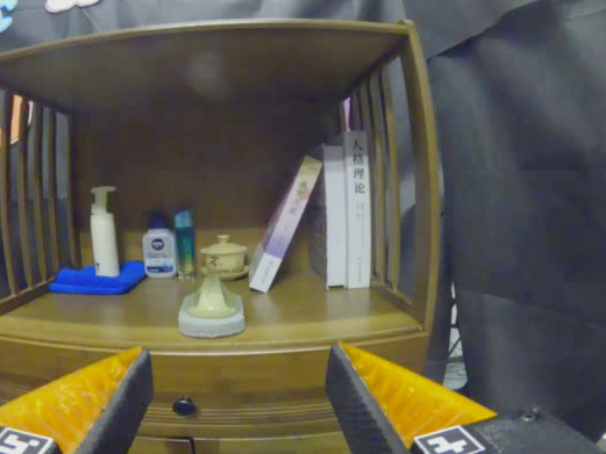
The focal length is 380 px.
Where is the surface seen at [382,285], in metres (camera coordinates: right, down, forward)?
(0.117, 0.097, 0.535)

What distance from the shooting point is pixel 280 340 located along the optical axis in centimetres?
39.0

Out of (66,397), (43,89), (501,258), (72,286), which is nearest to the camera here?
(66,397)

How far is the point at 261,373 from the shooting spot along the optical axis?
0.37 meters

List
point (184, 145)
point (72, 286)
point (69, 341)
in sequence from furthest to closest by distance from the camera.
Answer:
point (184, 145), point (72, 286), point (69, 341)

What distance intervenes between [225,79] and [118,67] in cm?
17.1

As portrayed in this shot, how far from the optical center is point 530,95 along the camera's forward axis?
2.500ft

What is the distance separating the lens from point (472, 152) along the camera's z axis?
98.9 centimetres

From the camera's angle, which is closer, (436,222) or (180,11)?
(436,222)

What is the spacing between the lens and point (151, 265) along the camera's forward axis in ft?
2.13

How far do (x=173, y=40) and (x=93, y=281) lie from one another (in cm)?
44.2

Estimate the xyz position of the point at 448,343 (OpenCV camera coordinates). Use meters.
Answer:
(0.524, 0.468, 1.187)

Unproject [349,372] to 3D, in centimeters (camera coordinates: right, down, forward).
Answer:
(1.9, 6.0, 12.6)

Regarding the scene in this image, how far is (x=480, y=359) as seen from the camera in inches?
38.43

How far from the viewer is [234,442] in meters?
0.38

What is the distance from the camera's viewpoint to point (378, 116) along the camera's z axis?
1.673 ft

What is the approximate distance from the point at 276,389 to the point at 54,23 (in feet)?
4.20

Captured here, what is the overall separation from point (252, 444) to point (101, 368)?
36.1cm

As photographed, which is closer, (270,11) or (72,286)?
(72,286)

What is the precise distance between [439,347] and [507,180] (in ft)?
2.23

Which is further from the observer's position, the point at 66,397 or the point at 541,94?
the point at 541,94

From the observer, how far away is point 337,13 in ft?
3.55

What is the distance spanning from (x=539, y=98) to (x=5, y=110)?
1.11 m
